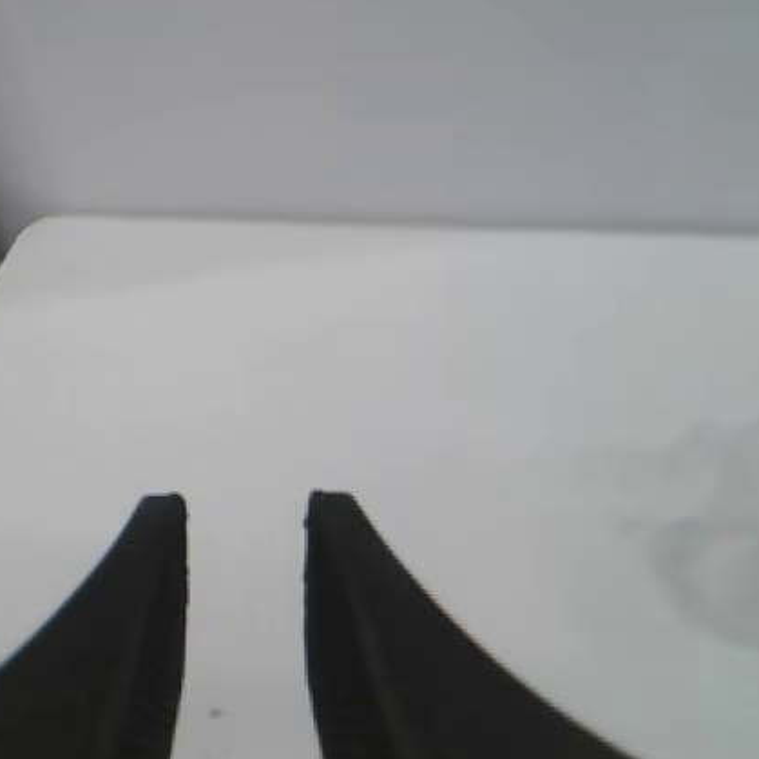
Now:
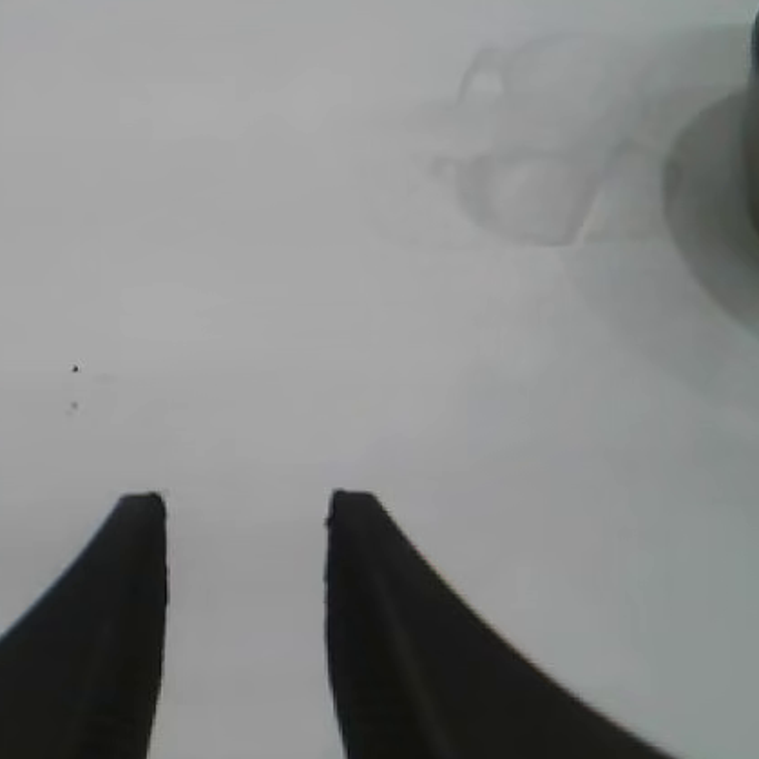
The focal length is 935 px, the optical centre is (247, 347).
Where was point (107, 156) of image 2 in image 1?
[280, 462]
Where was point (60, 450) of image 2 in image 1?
out of view
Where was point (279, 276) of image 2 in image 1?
hidden
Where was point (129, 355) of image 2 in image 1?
[280, 699]
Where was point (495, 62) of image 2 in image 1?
[698, 411]
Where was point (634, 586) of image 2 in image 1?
out of view
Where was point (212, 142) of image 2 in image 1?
[389, 460]
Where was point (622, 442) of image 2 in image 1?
out of view
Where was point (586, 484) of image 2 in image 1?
out of view
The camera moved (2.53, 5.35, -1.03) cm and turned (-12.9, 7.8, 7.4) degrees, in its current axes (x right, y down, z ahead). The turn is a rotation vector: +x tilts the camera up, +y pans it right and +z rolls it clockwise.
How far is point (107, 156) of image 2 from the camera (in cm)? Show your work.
In image 1: (280, 462)
Lens distortion: small
Without the rotation = (280, 462) rotated by (12.9, -7.8, -7.4) degrees = (153, 254)
Parallax in y = 254 − 156 = 98 px
Pixels from centre = 254 − 347 = -93 px
Depth = (focal length × move down − pixels from centre × move ahead) / parallax = (935 × 5.35 − (-93) × (-1.03)) / 98 = (5002.25 − 95.79) / 98 = 4906.46 / 98 = 50.1 cm
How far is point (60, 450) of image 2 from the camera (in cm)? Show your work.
In image 1: out of view, so can't triangulate
Depth by eye ≈ 40.2 cm
